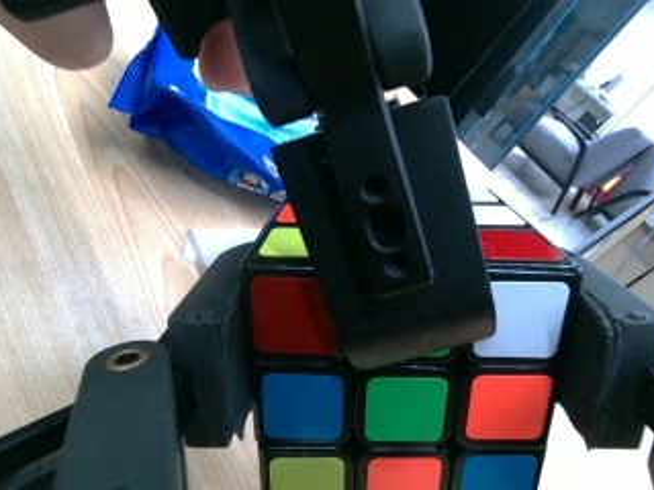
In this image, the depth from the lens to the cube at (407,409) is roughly 76 mm.
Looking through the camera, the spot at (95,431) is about 53 mm away.
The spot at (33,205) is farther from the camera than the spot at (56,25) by 93 mm.
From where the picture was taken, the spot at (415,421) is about 77 mm away.
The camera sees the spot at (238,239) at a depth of 231 mm.
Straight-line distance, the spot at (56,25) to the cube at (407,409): 101 mm.
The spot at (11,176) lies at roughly 190 mm from the camera.
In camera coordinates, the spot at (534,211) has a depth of 2813 mm.
